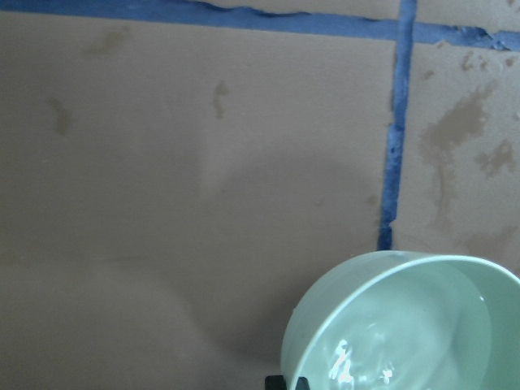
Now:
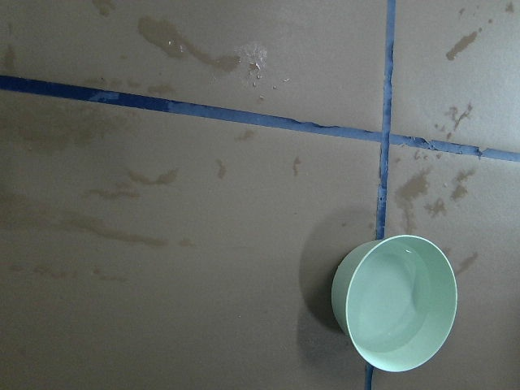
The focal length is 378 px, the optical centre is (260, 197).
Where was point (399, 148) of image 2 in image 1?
[433, 50]
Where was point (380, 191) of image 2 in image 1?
[392, 136]
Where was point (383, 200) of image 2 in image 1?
[396, 152]
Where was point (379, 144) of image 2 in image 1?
[392, 44]
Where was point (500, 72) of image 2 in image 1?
out of view
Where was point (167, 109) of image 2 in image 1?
out of view
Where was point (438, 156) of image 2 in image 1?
[509, 62]
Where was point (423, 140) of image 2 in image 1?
[482, 33]
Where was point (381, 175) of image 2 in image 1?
[395, 107]
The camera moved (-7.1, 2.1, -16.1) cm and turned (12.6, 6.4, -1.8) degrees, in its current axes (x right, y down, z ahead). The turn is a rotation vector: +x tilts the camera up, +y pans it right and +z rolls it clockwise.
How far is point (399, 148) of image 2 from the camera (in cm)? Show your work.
Match in image 1: (433, 50)
Lens distortion: small
Corrected for the turn = (433, 50) rotated by (-12.6, -6.4, 1.8) degrees = (379, 148)
Parallax in x = 379 − 399 = -20 px
Pixels from centre = 379 − 260 = 119 px
Depth = (focal length × move right − pixels from centre × move ahead) / parallax = (378 × (-7.1) − 119 × (-16.1)) / (-20) = (-2683.8 − (-1915.9)) / (-20) = -767.9 / (-20) = 38.4 cm
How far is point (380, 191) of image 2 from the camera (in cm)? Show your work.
Match in image 1: (392, 136)
Lens distortion: small
Corrected for the turn = (392, 136) rotated by (-12.6, -6.4, 1.8) degrees = (346, 224)
Parallax in x = 346 − 380 = -34 px
Pixels from centre = 346 − 260 = 86 px
Depth = (focal length × move right − pixels from centre × move ahead) / parallax = (378 × (-7.1) − 86 × (-16.1)) / (-34) = (-2683.8 − (-1384.6)) / (-34) = -1299.2 / (-34) = 38.2 cm
